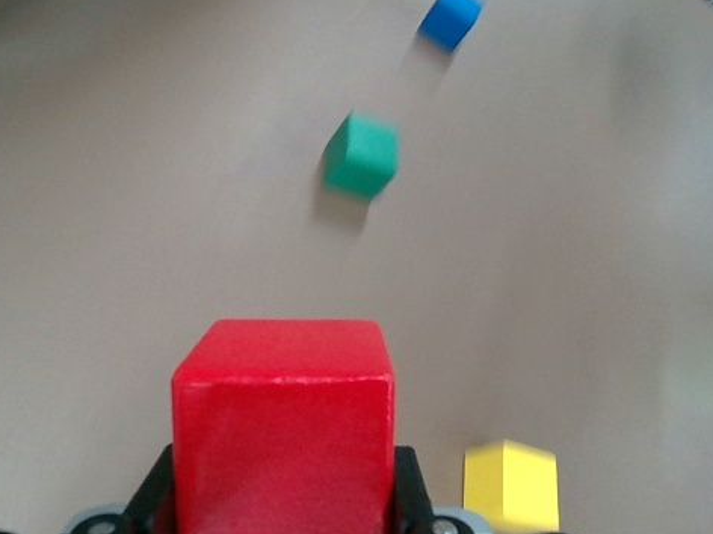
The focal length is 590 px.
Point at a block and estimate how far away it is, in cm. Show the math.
Location: (281, 400)
Endpoints: (174, 445), (393, 445)
Size in pixels = 393 - 174 = 219 px
True size: about 5.0 cm
Distance from the camera = focal length * true size / size in pixels = 590 * 5.0 / 219 = 13.5 cm
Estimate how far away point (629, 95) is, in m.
0.868
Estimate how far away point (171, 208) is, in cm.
44.7
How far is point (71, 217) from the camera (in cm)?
41.0
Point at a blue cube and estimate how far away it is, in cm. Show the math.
Location: (456, 11)
Endpoints: (435, 2), (470, 28)
Size in pixels = sqrt((470 - 435)^2 + (28 - 2)^2) = 44 px
True size: about 5.1 cm
Distance from the camera = focal length * true size / size in pixels = 590 * 5.1 / 44 = 68.4 cm
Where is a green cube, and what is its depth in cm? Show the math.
Location: (361, 150)
Endpoints: (350, 192), (374, 119)
Size in pixels = sqrt((374 - 350)^2 + (192 - 119)^2) = 77 px
True size: about 6.7 cm
Distance from the camera = focal length * true size / size in pixels = 590 * 6.7 / 77 = 51.3 cm
